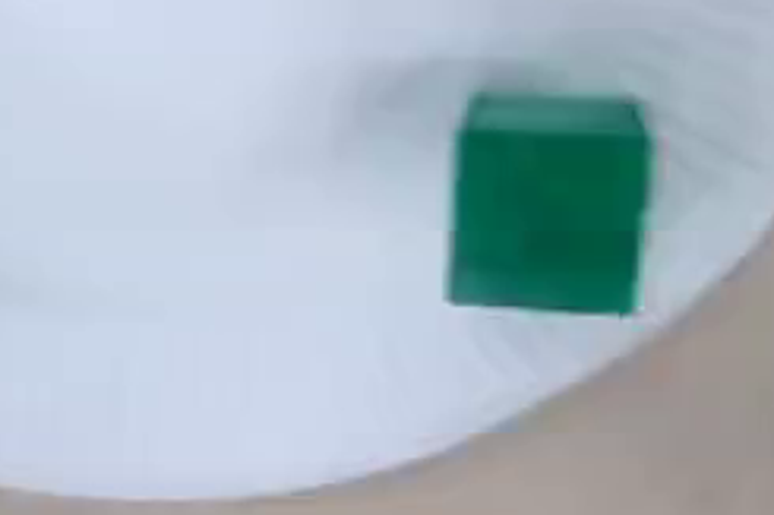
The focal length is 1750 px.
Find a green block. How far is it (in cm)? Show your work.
Location: (548, 169)
Endpoints: (545, 311), (557, 100)
Size in pixels = √((557 - 545)² + (311 - 100)²) = 211 px
Real size ≈ 2.1 cm
Depth = focal length × real size / size in pixels = 1750 × 2.1 / 211 = 17.4 cm
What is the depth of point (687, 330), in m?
0.20
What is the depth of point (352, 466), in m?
0.21
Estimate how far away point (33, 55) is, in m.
0.19
